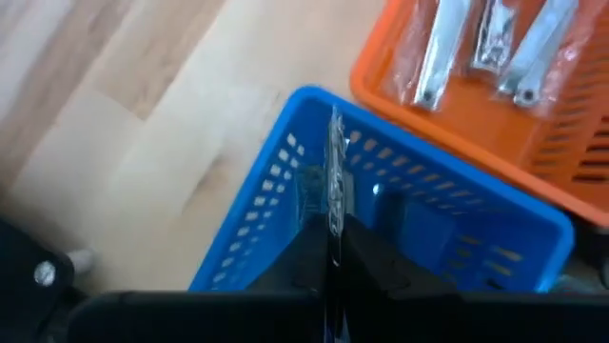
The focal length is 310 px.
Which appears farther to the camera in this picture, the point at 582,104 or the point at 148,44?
the point at 148,44

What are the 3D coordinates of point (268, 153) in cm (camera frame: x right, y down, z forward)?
(-1.4, -0.8, 11.5)

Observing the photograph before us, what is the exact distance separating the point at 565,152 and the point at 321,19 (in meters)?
0.140

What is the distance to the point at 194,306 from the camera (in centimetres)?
3.4

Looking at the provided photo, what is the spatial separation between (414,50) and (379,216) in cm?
9.1

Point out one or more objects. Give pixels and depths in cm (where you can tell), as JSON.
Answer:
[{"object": "thin silvery strip", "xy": [335, 171]}, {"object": "orange tray", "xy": [561, 143], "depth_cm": 14.5}, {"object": "blue tray", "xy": [418, 229], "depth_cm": 16.9}]

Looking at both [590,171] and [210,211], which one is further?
[210,211]

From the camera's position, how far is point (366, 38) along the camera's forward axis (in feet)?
0.572

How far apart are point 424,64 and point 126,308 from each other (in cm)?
17.0

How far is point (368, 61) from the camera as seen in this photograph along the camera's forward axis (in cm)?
11.6

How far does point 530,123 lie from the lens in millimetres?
165

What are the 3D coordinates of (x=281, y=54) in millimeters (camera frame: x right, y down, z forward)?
(-14, -68, 175)

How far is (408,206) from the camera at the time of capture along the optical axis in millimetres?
169

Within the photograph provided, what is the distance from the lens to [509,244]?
12.9 centimetres

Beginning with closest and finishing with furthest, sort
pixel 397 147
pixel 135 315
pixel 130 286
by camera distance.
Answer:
1. pixel 135 315
2. pixel 397 147
3. pixel 130 286

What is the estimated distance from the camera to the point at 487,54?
0.161m

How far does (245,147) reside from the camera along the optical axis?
17.5 centimetres
